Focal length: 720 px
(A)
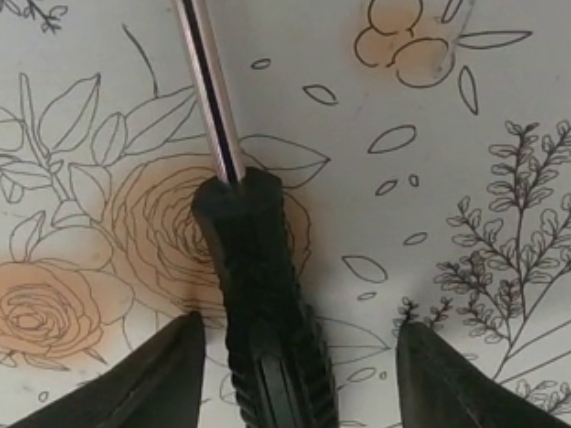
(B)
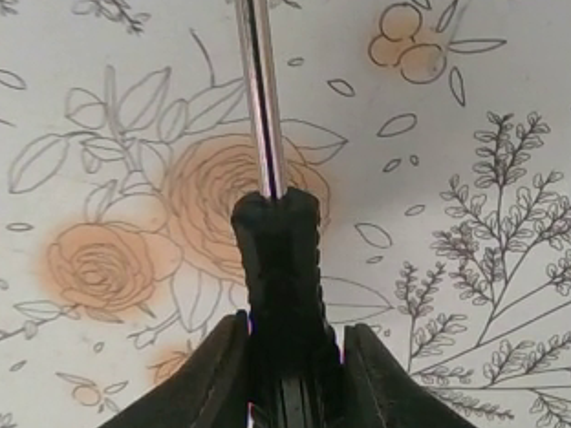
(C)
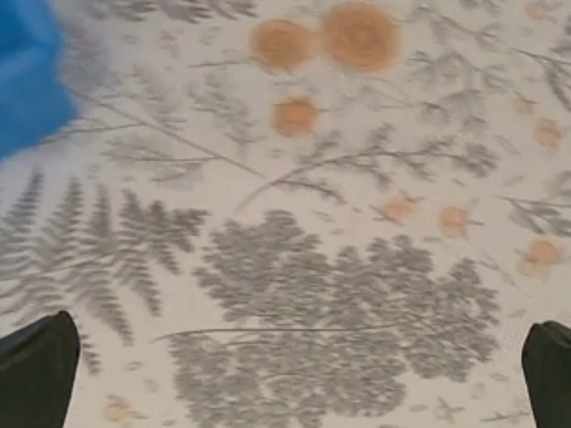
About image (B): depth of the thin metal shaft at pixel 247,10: 12.4cm.
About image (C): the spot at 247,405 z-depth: 32.3cm.
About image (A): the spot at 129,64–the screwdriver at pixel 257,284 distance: 4.3cm.
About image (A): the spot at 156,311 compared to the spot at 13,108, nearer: The spot at 13,108.
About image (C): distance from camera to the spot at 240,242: 34.0cm.
